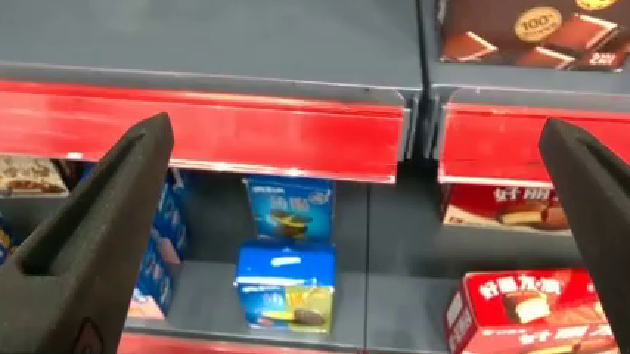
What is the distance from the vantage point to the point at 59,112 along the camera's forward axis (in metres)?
0.249

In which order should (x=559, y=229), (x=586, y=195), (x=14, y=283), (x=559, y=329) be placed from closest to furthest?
(x=14, y=283) < (x=586, y=195) < (x=559, y=329) < (x=559, y=229)

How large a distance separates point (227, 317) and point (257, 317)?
1.92 inches

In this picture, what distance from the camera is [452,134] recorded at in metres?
0.237

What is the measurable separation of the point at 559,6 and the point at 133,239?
0.673 feet

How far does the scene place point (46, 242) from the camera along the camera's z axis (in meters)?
0.083

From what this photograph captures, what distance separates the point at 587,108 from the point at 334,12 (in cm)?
14.8

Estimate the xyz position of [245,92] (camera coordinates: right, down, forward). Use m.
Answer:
(-0.036, -0.044, 0.250)

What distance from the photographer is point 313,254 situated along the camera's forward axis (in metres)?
0.493

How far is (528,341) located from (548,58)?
1.167ft

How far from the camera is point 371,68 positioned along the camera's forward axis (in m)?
0.256

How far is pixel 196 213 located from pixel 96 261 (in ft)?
1.921

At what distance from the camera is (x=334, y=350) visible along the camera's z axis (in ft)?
1.858

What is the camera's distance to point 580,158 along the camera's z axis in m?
0.105

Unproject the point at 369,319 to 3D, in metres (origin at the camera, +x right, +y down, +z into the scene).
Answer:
(0.065, 0.168, 0.582)

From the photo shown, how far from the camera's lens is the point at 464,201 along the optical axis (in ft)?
2.003

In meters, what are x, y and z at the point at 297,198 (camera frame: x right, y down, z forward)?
(-0.020, 0.024, 0.550)

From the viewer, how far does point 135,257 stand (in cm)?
10.2

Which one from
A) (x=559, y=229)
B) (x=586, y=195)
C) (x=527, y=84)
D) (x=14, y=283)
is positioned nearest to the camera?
(x=14, y=283)

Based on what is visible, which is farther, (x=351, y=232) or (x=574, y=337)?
(x=351, y=232)

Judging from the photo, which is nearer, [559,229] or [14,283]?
[14,283]

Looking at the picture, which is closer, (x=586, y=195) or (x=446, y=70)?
(x=586, y=195)

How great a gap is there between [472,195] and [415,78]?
1.258 ft
